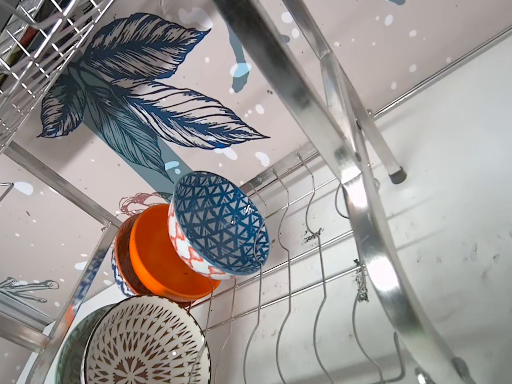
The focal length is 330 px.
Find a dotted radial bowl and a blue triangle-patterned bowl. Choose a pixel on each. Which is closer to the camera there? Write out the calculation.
Dotted radial bowl: pixel (143, 370), depth ≈ 31.7 cm
Blue triangle-patterned bowl: pixel (219, 226), depth ≈ 38.8 cm
Comparison: 31.7 < 38.8
Answer: dotted radial bowl
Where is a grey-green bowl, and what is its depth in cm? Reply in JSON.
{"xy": [68, 360], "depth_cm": 26.6}
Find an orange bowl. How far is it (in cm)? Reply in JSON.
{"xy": [162, 263], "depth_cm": 36.9}
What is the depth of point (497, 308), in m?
0.231
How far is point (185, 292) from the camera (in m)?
0.345
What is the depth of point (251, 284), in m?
0.416
